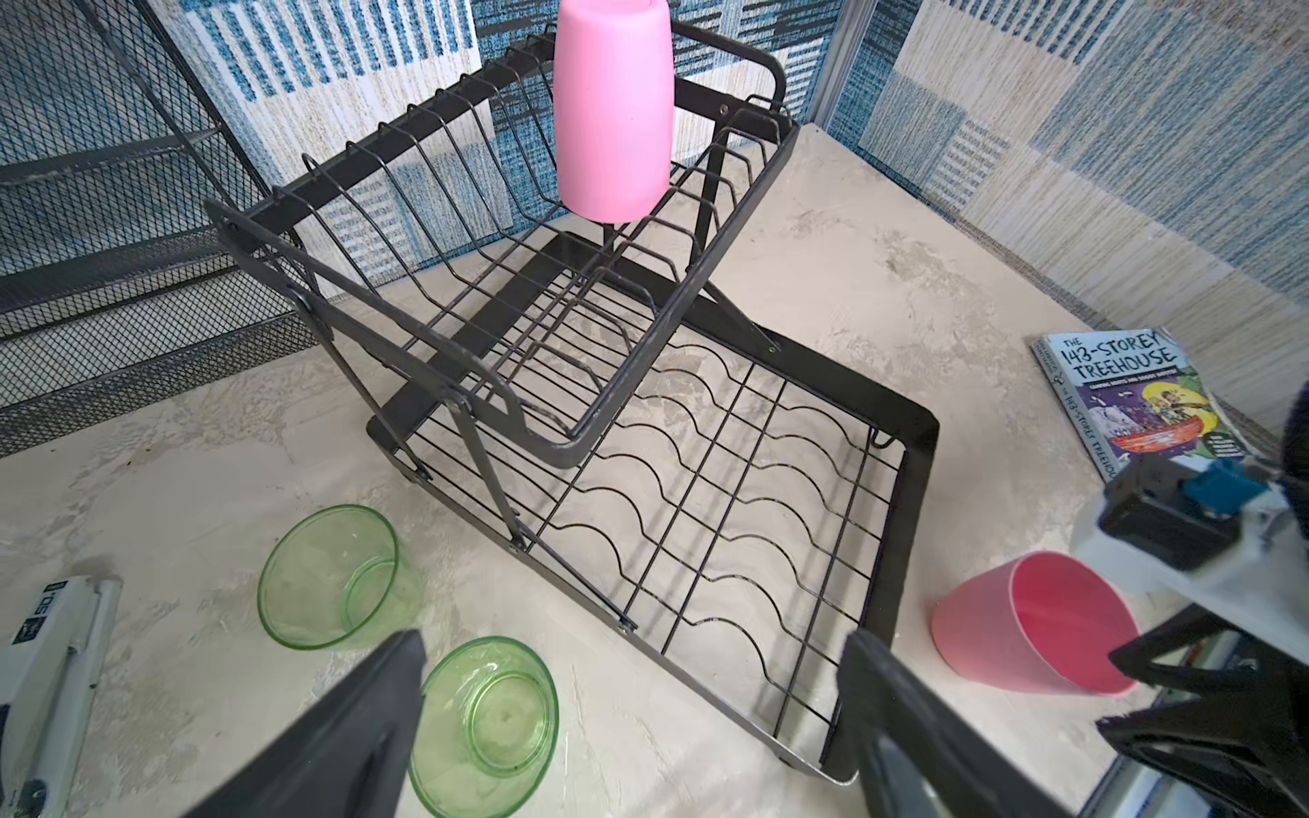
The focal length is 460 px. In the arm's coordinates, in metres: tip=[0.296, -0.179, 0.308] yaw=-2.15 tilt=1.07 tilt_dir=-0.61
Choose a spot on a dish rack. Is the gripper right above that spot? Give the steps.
Dish rack: at (914, 481)
Where the gripper would land: (613, 712)
Error right in the image ≈ 0.261 m
Error up in the image ≈ 0.159 m
Image right, in the arm's axes = (cos(yaw), sin(yaw)) = (cos(-2.15), sin(-2.15)) = (-0.547, -0.837)
Image up, in the arm's axes = (-sin(yaw), cos(yaw)) = (0.837, -0.547)
Move = error right × image right + error up × image up = 0.261 × (-0.547, -0.837) + 0.159 × (0.837, -0.547) = (-0.010, -0.305) m
Target = tip + move = (0.296, -0.179) + (-0.010, -0.305) = (0.286, -0.484) m
Length of the move = √((-0.010)² + (-0.305)²) = 0.305 m
Lined up (within 0.02 m)? 0.305 ≥ 0.02, so no
